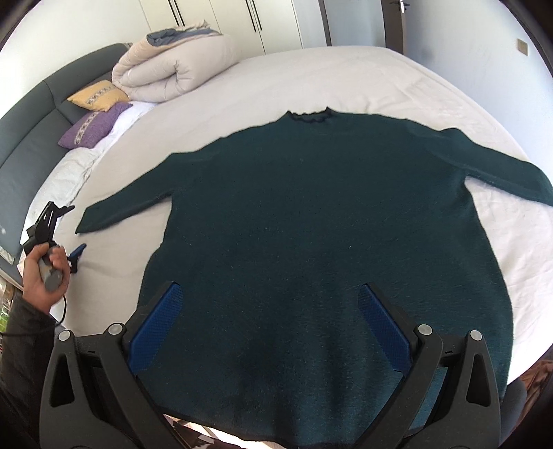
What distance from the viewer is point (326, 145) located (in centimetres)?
33.4

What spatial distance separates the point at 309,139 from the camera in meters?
0.354

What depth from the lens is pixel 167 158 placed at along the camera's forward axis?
1.401 feet

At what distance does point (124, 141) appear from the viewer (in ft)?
2.276

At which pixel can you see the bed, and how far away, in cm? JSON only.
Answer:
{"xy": [363, 76], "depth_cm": 53.3}

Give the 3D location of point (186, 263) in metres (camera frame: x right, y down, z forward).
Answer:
(-0.109, 0.053, 0.256)

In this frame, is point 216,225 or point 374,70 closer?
point 216,225

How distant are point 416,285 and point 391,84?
60.1 cm

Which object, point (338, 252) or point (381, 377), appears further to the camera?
point (338, 252)

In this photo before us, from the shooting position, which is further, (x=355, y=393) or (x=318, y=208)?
(x=318, y=208)

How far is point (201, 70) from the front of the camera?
817mm

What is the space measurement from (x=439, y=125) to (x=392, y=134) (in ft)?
0.512

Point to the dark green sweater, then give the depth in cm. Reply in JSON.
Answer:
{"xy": [311, 235], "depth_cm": 24.3}

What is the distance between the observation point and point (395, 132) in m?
0.318

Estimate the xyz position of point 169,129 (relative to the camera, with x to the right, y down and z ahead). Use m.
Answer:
(-0.327, -0.300, 0.586)

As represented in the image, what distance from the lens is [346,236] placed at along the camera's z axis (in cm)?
23.1

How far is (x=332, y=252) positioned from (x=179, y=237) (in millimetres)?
208

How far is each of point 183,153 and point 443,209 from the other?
492mm

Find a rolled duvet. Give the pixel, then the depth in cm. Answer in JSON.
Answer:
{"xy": [173, 69], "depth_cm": 77.2}

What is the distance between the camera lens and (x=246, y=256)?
0.245 m
